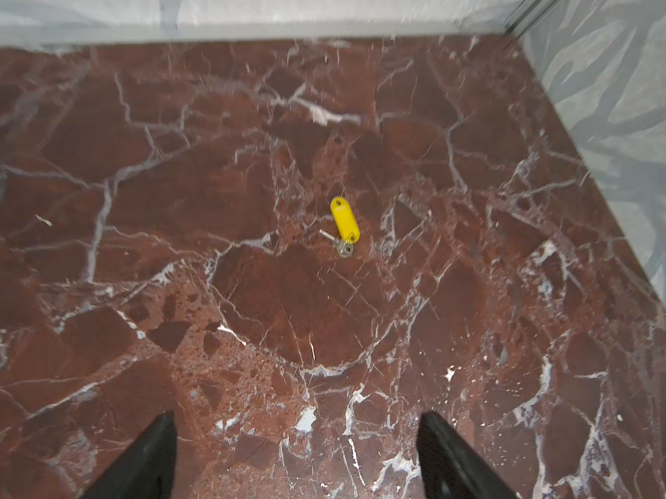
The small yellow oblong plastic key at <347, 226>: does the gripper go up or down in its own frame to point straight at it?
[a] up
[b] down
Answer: b
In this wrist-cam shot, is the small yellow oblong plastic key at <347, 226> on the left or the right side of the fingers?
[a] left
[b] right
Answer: b
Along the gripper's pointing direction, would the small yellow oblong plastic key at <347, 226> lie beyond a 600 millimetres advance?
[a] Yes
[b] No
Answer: b
